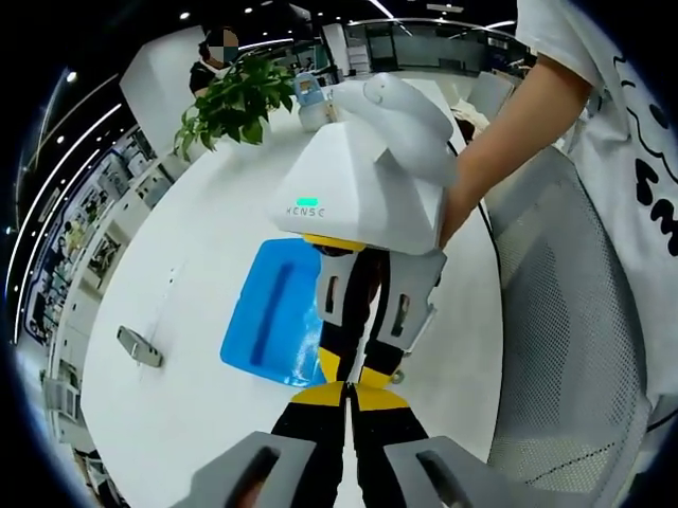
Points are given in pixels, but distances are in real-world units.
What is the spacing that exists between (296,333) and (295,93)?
65.2 cm

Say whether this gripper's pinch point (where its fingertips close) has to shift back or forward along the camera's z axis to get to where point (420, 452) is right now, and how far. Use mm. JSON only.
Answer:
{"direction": "back", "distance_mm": 70}

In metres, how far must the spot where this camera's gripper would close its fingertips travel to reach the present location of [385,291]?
0.056

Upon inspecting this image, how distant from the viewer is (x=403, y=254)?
0.410 feet

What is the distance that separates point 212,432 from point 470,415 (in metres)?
0.324

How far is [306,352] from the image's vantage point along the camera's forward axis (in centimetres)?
24.5

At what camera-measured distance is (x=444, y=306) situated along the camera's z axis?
0.807 ft

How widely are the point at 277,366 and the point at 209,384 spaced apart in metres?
0.122

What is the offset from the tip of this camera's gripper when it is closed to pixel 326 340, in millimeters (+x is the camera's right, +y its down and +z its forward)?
(-21, -9, 44)

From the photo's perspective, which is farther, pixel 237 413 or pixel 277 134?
pixel 277 134

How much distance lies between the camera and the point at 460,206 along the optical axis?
0.446ft

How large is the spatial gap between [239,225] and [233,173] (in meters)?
0.295

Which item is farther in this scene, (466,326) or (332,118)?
(332,118)

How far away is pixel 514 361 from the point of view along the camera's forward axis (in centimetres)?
19.9

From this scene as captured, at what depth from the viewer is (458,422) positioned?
0.174 meters

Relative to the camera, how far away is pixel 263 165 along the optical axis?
0.535 m

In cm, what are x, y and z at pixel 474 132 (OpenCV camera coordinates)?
(51.2, -58.3, 69.1)

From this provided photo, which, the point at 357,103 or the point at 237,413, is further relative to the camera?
the point at 237,413

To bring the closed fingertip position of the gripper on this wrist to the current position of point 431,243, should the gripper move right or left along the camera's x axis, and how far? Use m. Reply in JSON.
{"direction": "right", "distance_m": 0.033}

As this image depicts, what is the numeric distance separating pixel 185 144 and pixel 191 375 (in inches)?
21.99

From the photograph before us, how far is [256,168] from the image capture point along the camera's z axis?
1.753ft

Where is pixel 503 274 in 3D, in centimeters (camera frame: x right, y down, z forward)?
(21.3, 0.2, 26.0)

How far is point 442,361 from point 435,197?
0.191 metres

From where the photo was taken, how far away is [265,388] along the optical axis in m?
0.232

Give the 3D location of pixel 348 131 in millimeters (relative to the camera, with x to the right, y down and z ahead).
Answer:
(-1, -53, 72)

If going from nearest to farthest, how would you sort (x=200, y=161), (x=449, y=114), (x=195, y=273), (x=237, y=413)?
(x=237, y=413) < (x=195, y=273) < (x=449, y=114) < (x=200, y=161)

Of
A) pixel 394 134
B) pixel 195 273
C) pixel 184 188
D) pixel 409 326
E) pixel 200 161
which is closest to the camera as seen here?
pixel 394 134
